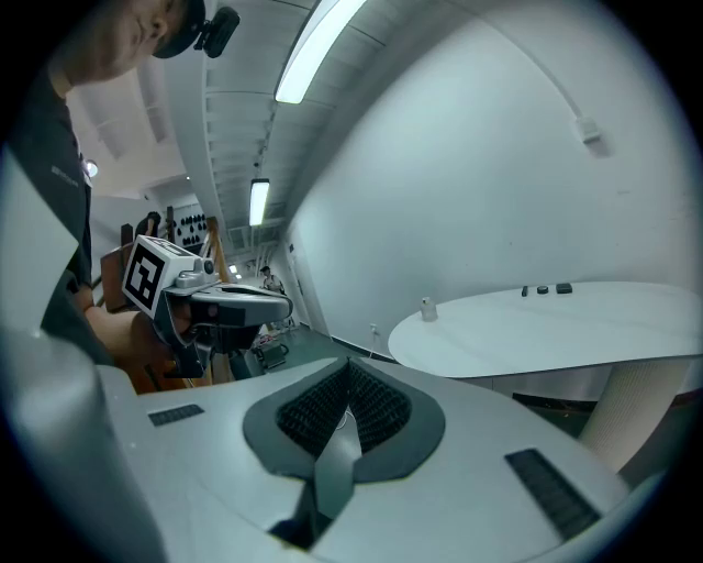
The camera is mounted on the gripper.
Question: What's the distance to the spot at pixel <501, 334> from the camera position? Answer in a sentence.
Answer: I'd estimate 0.38 metres.

Question: Work out how far the container near <427, 310> is from the spot at pixel <316, 209>. Tell me briefly.
Answer: Estimated: 1.76 metres.

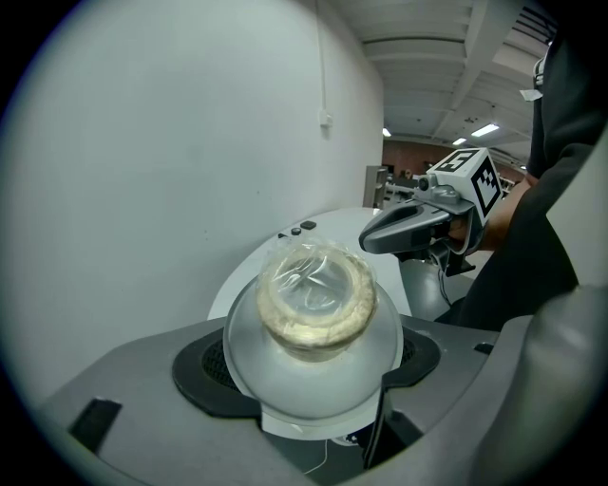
Question: What's the distance to the spot at pixel <399, 182> from the camera position? Answer in a sentence.
Answer: I'd estimate 3.63 metres.

Question: Work out how far the spot at pixel <315, 217> is from the spot at pixel <399, 182>. Tell me briefly.
Answer: Estimated: 4.21 metres.

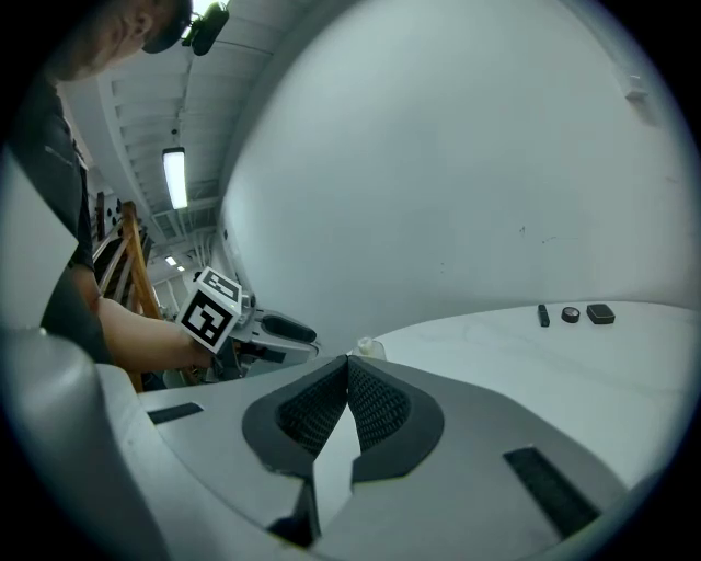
Question: What's the distance to the container near <371, 348> from the camera position? Answer in a sentence.
Answer: I'd estimate 0.30 metres.

Question: Work out how far the spot at pixel <403, 233> is from the container near <371, 348>. Tell me briefly.
Answer: Estimated: 0.40 metres.

